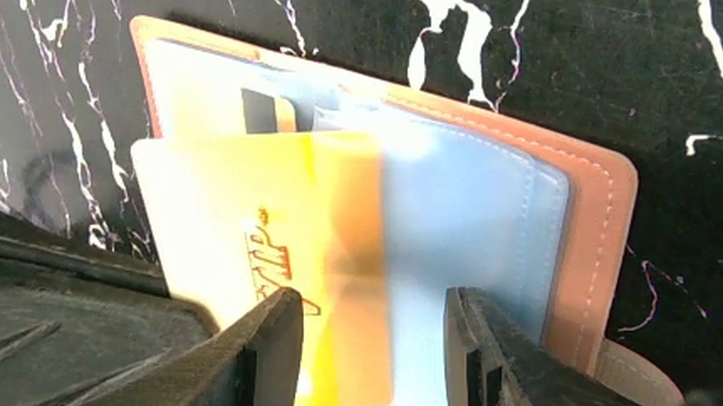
**Is the gripper more to the left than the yellow-orange card at pixel [257, 213] is? Answer in JSON.**
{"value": false}

**How far in front of the tool tip does the yellow-orange card at pixel [257, 213] sit along the gripper's axis, ignoring sideways offset? (Unit: centimetres) Answer in JSON.**
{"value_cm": 1.7}

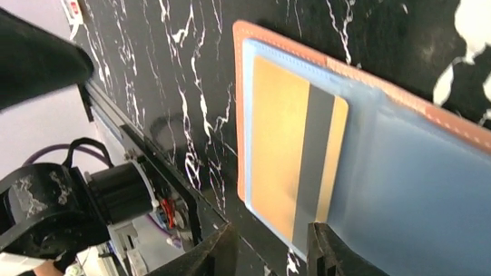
**Is the gripper more to the left than the card holder at pixel [438, 198] is? Answer in JSON.**
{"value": true}

